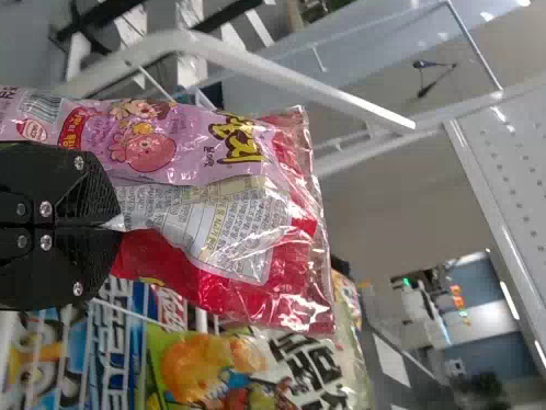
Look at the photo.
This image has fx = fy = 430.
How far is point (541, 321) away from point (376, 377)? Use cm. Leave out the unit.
515.8
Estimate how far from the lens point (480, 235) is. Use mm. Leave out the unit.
1911
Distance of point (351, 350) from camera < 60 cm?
Yep
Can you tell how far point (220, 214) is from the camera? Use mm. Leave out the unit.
175
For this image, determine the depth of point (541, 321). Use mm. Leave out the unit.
369
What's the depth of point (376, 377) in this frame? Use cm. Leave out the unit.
503.9
